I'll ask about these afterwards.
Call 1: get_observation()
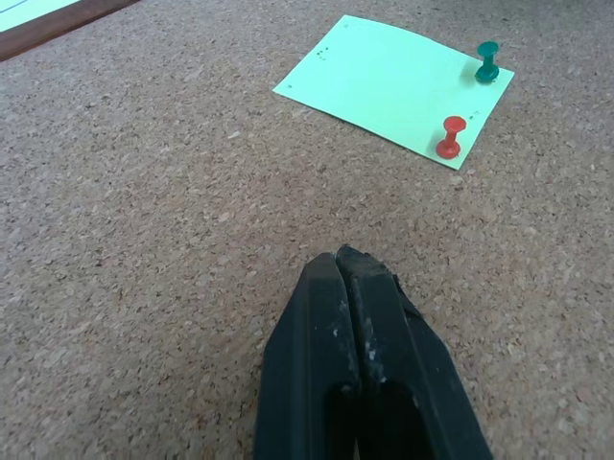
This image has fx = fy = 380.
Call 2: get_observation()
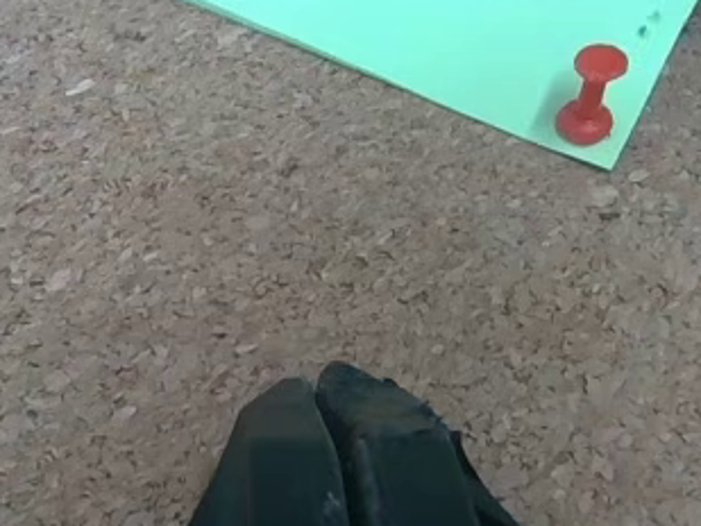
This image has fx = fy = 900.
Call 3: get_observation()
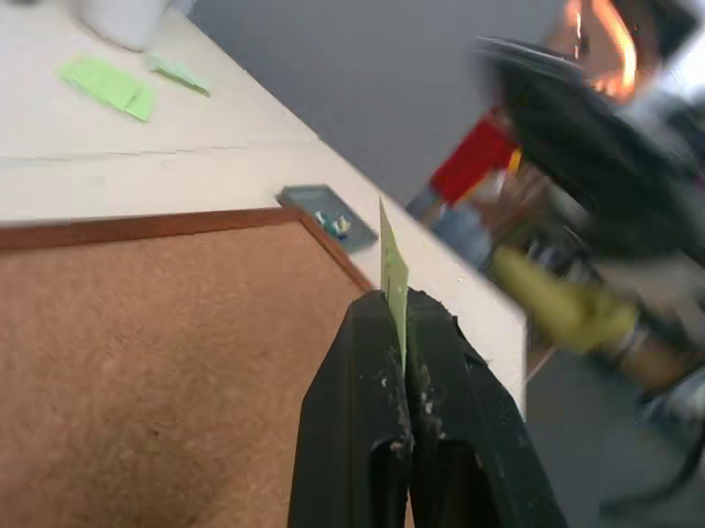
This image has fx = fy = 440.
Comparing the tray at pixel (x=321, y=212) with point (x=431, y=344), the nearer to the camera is point (x=431, y=344).
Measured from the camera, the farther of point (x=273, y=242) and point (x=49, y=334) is point (x=273, y=242).
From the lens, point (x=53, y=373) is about 183 millimetres away.
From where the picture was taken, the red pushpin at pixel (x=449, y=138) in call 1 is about 123 millimetres away.
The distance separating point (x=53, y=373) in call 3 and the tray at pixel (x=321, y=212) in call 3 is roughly 304 millimetres.
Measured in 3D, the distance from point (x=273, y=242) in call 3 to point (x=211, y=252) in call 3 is 66 millimetres.
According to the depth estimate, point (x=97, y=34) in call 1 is 172 millimetres from the camera.
